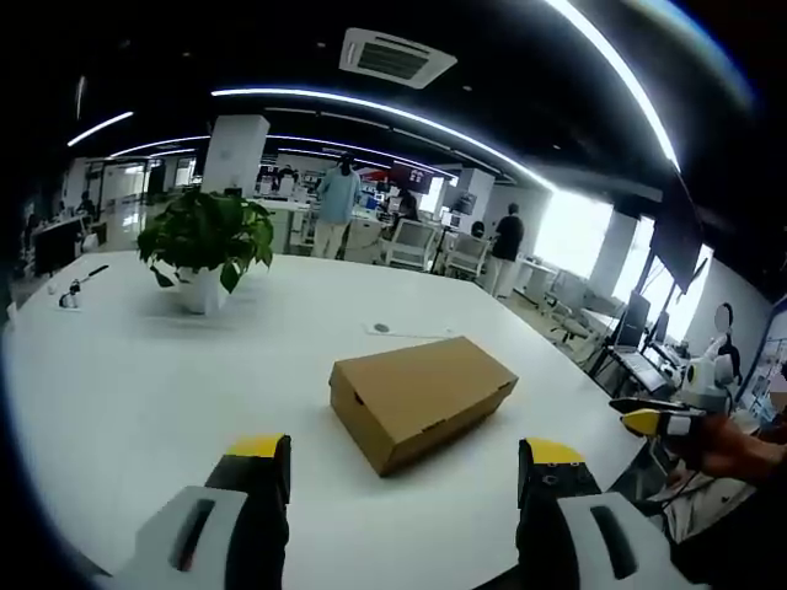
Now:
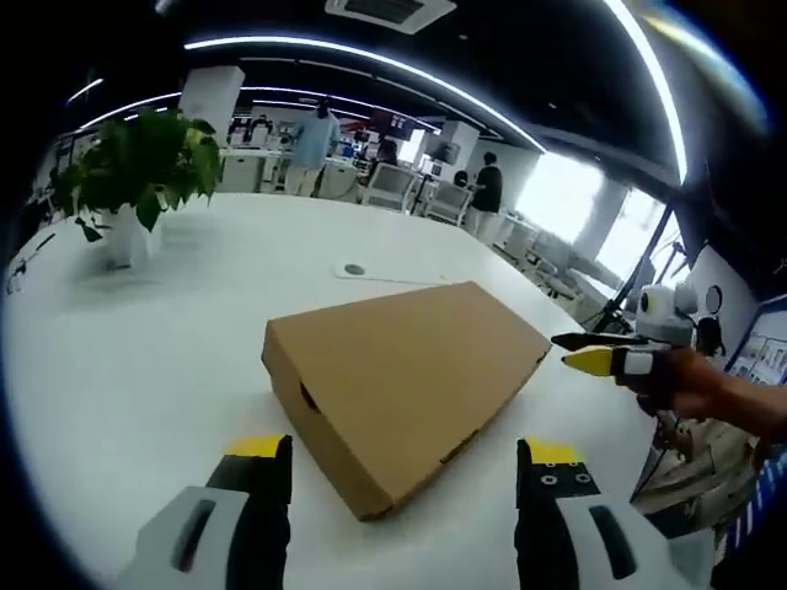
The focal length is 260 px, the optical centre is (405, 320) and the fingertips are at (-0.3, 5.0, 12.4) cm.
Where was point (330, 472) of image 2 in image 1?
[362, 444]
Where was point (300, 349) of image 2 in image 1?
[356, 377]
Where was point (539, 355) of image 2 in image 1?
[502, 383]
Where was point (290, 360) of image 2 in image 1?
[351, 381]
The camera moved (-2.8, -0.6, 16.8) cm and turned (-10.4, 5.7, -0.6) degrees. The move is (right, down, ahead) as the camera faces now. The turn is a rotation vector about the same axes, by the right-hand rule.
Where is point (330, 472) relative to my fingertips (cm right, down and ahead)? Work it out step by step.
In image 1: (362, 444)
Lens distortion: large, but it has little effect on this depth
Without the rotation = (362, 444) rotated by (10.4, -5.7, 0.6) degrees = (338, 391)
Disparity in y = 391 - 472 = -81 px
Pixels from centre = 391 - 320 = 71 px
Depth = (focal length * move down - pixels from centre * move ahead) / disparity = (260 * (-0.6) - 71 * 16.8) / (-81) = (-156 - 1192.8) / (-81) = -1348.8 / (-81) = 16.7 cm
Right of the camera: about -5.7 cm
Down from the camera: about 11.6 cm
Offset = (right, down, depth) - fingertips = (-5.7, 11.6, 16.7) - (-0.3, 5.0, 12.4) = (-5.4, 6.6, 4.3) cm
If I closed now, would that point be between the fingertips? no
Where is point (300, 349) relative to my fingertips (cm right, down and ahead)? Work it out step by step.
In image 1: (356, 377)
Lens distortion: too large to triangulate
Estimated depth: about 17.0 cm
Right of the camera: about -7.3 cm
Down from the camera: about 2.0 cm
Offset = (right, down, depth) - fingertips = (-7.3, 2.0, 17.0) - (-0.3, 5.0, 12.4) = (-7.0, -3.0, 4.6) cm
If I closed now, would that point be between the fingertips? no
